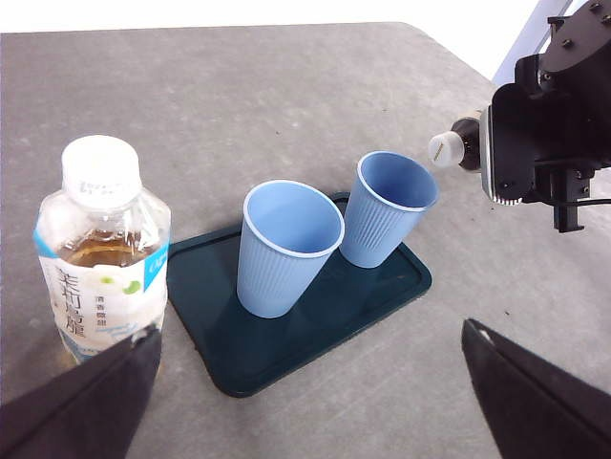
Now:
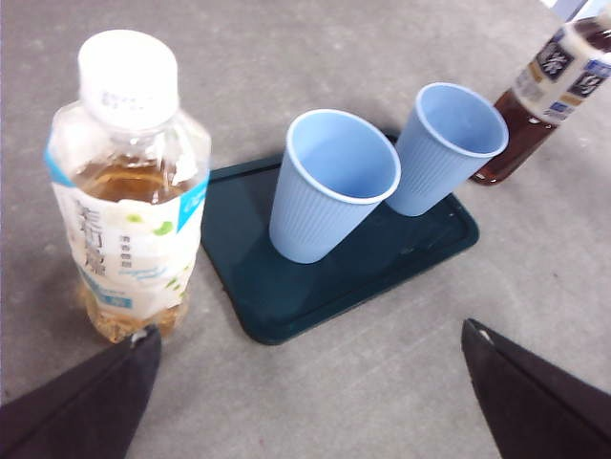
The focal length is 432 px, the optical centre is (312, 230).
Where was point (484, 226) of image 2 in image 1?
[436, 272]
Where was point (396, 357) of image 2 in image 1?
[361, 399]
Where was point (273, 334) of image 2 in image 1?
[243, 386]
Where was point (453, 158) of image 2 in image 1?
[394, 213]
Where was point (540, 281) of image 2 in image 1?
[493, 319]
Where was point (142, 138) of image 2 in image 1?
[113, 215]
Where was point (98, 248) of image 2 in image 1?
[77, 309]
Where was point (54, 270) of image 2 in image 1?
[38, 341]
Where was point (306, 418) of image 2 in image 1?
out of view
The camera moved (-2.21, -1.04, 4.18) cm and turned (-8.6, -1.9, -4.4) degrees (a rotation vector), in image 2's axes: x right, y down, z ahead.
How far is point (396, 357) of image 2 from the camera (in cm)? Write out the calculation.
Match in image 1: (361, 399)
Lens distortion: small
Without the rotation = (361, 399) rotated by (8.6, 1.9, 4.4) degrees = (363, 332)
Shift in x = 363 - 396 = -33 px
Pixels from centre = 363 - 312 = 51 px
Depth = (focal length × move right - pixels from centre × move ahead) / shift = (432 × (-2.21) - 51 × 4.18) / (-33) = (-954.72 - 213.18) / (-33) = -1167.9 / (-33) = 35.4 cm
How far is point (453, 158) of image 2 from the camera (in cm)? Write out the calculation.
Match in image 1: (394, 213)
Lens distortion: small
Without the rotation = (394, 213) rotated by (8.6, 1.9, 4.4) degrees = (414, 154)
Shift in x = 414 - 453 = -39 px
Pixels from centre = 414 - 312 = 102 px
Depth = (focal length × move right - pixels from centre × move ahead) / shift = (432 × (-2.21) - 102 × 4.18) / (-39) = (-954.72 - 426.36) / (-39) = -1381.08 / (-39) = 35.4 cm
